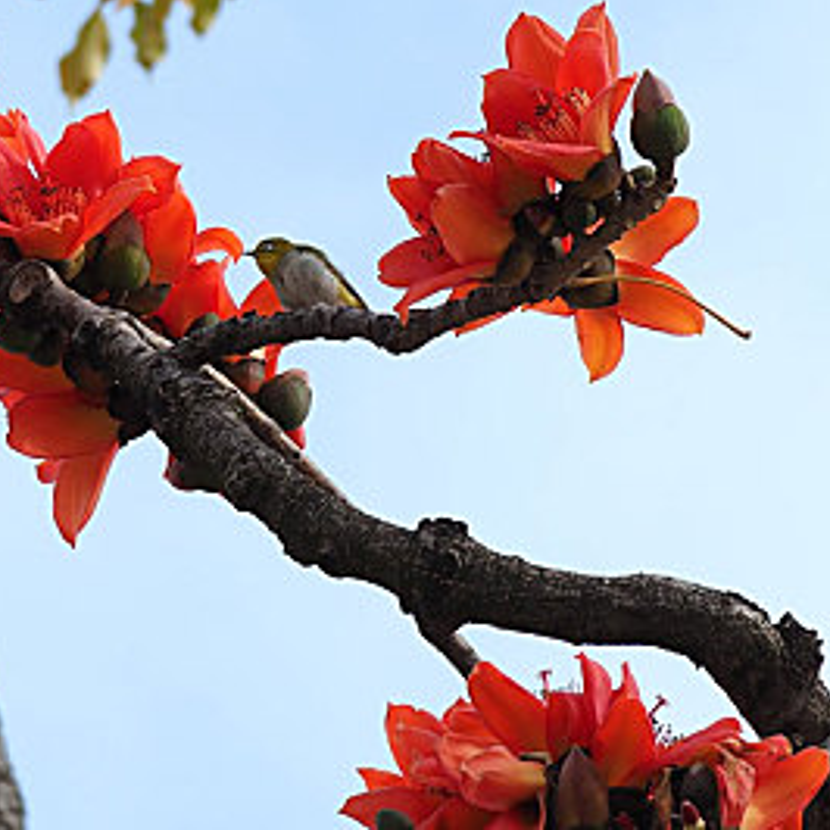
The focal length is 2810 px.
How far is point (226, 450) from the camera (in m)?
1.719
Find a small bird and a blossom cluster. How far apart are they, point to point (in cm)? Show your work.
Small bird: at (304, 276), depth ~ 179.3 cm
Blossom cluster: at (553, 188), depth ~ 171.0 cm
Offset in the image plane ~ 16.1 cm
Depth offset = 179.3 - 171.0 = 8.3 cm
Straight-line distance = sqrt(offset in the image plane**2 + depth offset**2) = sqrt(16.1**2 + 8.3**2) = 18.1 cm
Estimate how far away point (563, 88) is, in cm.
173.9
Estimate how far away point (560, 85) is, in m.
1.742
